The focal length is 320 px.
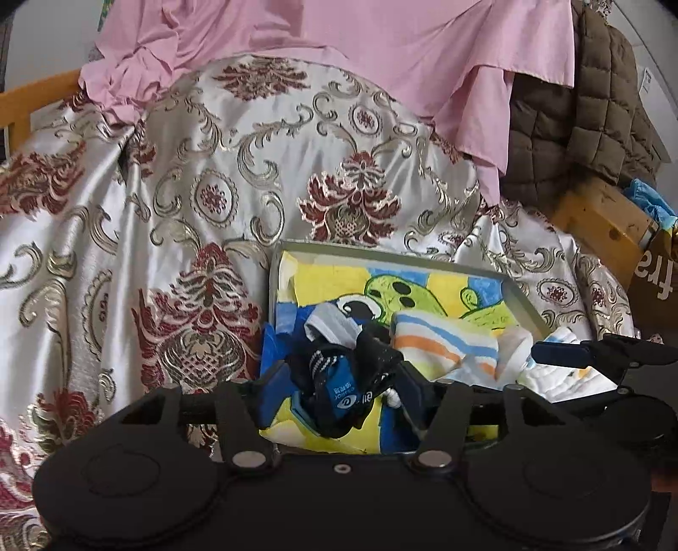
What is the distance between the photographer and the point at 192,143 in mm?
344

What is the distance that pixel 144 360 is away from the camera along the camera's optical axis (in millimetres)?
205

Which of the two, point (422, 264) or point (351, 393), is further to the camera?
point (422, 264)

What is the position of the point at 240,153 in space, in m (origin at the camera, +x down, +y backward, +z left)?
(-0.182, -0.373, 0.134)

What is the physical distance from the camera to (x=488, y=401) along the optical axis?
3.49 inches

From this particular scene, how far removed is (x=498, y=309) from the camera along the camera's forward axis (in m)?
0.427

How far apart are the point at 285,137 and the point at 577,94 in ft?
2.218

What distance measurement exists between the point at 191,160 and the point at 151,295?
18.5cm

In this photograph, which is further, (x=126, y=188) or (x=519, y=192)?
(x=519, y=192)

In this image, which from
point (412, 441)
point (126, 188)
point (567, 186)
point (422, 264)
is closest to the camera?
point (412, 441)

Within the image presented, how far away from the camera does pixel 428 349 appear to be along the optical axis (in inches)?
10.67

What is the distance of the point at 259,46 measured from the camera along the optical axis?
0.606m

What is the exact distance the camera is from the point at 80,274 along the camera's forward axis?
17.5cm

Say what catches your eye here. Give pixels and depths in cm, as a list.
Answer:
- grey tray [382, 257]: 40.4 cm
- brown quilted jacket [585, 127]: 47.2 cm
- satin brocade bedspread [191, 191]: 31.8 cm
- striped cloth [441, 343]: 27.5 cm

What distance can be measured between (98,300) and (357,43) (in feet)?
2.773

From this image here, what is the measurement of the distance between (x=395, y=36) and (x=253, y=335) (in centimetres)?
88.5

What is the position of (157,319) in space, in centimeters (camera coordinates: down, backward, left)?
(2.4, -24.3, 16.2)

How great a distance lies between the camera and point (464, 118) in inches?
23.60
